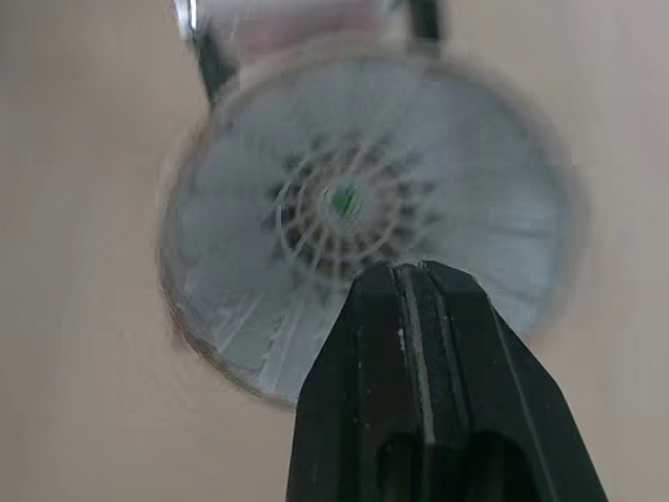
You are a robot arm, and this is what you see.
Depth of the surface at (367, 363) from the viewer? Tell me briefly. -> Maybe 6.3 cm.
Depth estimate for the surface at (423, 358), please. Tell me briefly. -> The camera is 6.4 cm from the surface at (423, 358).
Estimate, in the real 3D scene, the distance from the surface at (300, 452) to the surface at (484, 321). Tell me briefly. -> It's about 2.9 cm.
Say the depth of the surface at (300, 452). Tell me briefly. -> Depth: 6.2 cm.
Let me know whether the surface at (484, 321) is farther from the camera than 20 cm. Answer yes or no. -> no
distance from camera to the surface at (324, 271)? Tell me briefly. -> About 13.0 cm from the camera.
